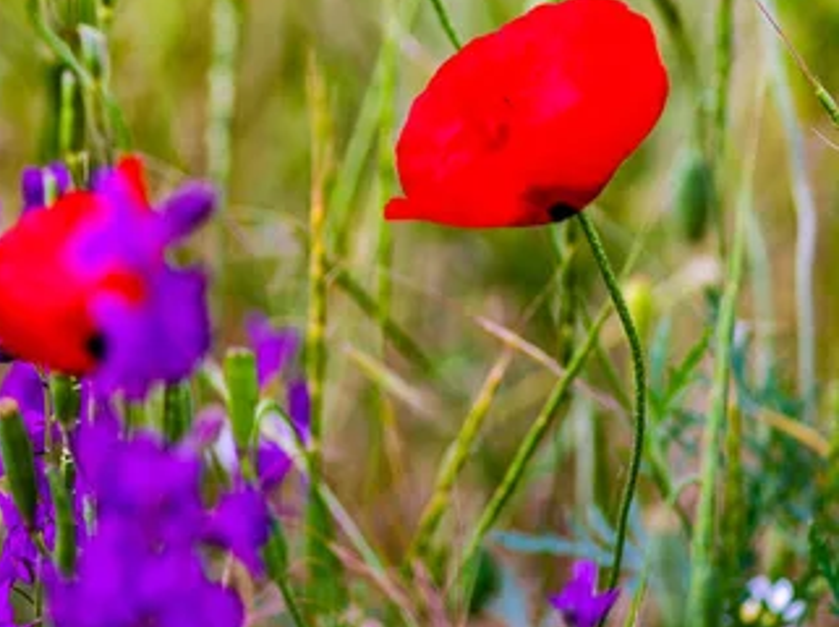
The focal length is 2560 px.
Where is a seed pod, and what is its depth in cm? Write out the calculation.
Location: (64, 518)
Edges: (58, 466), (69, 576)
Span in pixels = sqrt((69 - 58)^2 + (576 - 466)^2) = 111 px
Actual span: about 1.9 cm
Depth = focal length * actual span / span in pixels = 2560 * 1.9 / 111 = 43.8 cm
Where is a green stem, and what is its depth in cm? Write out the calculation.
Location: (636, 390)
Edges: (586, 215), (615, 586)
Span in pixels = sqrt((615 - 586)^2 + (586 - 215)^2) = 372 px
Actual span: about 6.3 cm
Depth = focal length * actual span / span in pixels = 2560 * 6.3 / 372 = 43.4 cm
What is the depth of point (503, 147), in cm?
43.9
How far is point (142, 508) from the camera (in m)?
0.40
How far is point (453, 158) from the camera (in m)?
0.43
